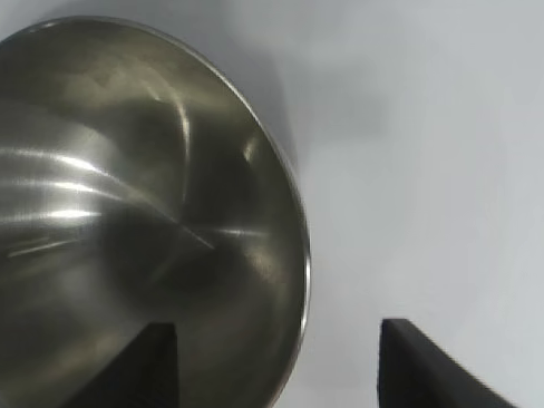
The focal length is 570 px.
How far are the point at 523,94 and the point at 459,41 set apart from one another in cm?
4.0

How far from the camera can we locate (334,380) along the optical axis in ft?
1.013

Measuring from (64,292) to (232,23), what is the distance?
17.6 cm

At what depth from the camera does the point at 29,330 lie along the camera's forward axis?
0.296 m

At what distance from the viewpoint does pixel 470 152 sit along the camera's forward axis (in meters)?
0.288

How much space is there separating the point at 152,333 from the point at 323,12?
237 millimetres

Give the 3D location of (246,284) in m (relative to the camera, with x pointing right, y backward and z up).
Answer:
(-0.014, -0.312, -0.044)

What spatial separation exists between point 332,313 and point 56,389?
0.481 ft

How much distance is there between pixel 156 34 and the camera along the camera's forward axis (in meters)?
0.236

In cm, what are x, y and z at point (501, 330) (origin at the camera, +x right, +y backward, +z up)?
(11.4, -28.7, -6.3)

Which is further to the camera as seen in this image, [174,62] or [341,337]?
[341,337]

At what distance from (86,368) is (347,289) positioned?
0.145 m

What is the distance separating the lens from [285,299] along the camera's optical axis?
0.951ft

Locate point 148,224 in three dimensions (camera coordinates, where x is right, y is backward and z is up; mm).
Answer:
(-71, -331, -12)

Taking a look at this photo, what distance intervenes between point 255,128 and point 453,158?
0.100 m

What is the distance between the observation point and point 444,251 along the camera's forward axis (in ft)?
0.959

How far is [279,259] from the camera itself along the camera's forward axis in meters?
0.304

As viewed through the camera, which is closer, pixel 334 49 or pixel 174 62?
pixel 174 62

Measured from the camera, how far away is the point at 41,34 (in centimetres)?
24.2

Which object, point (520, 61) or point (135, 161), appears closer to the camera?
point (520, 61)

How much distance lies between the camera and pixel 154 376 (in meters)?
0.099
